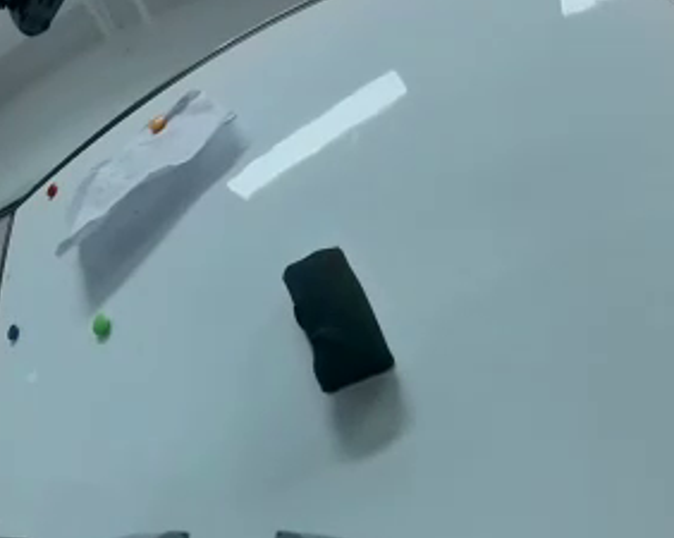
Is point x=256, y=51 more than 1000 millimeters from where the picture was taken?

no

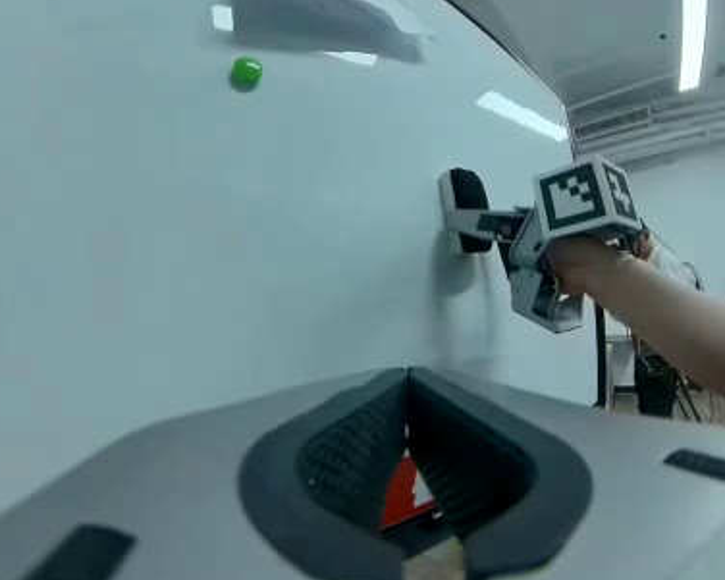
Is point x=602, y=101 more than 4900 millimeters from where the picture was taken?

no

